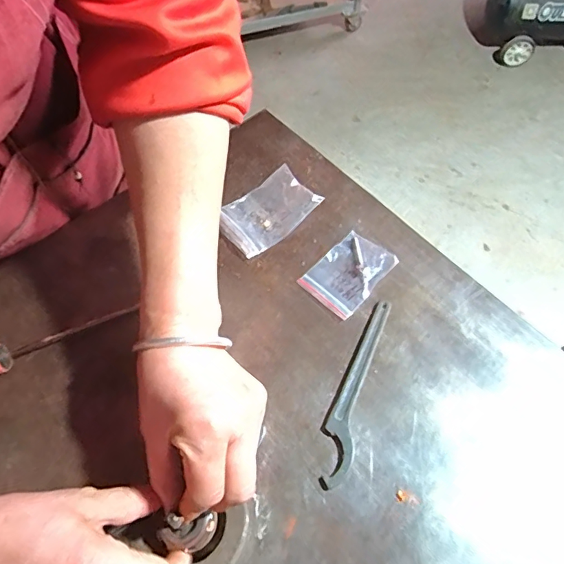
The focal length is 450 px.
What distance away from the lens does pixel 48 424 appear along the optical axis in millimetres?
371

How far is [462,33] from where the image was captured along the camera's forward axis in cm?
180.7

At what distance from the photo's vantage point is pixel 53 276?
446mm

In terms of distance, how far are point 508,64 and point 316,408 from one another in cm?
182.8

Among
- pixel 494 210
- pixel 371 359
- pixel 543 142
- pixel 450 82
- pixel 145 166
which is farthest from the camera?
pixel 450 82

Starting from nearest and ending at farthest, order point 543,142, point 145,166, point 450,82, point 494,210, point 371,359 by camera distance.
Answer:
point 145,166
point 371,359
point 494,210
point 543,142
point 450,82

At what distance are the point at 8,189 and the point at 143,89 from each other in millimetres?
163

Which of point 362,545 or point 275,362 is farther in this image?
point 275,362

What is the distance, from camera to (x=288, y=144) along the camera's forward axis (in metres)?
0.521

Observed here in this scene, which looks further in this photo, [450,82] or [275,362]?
[450,82]

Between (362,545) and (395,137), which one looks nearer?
(362,545)

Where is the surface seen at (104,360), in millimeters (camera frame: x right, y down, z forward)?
(-155, 68, 393)

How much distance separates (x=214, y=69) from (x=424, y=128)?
147.1cm

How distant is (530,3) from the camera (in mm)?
1538

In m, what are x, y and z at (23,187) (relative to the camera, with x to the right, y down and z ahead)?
(-0.218, -0.080, 0.380)

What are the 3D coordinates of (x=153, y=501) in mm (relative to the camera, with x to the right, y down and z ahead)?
(-89, 152, 311)

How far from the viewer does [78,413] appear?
37.4 centimetres

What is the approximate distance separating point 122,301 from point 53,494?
177 millimetres

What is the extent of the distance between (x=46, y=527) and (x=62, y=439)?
0.115m

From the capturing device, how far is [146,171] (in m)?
0.309

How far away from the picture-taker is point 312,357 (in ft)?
1.277

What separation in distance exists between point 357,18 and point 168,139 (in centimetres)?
184.0

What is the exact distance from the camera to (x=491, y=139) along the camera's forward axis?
152.3 cm
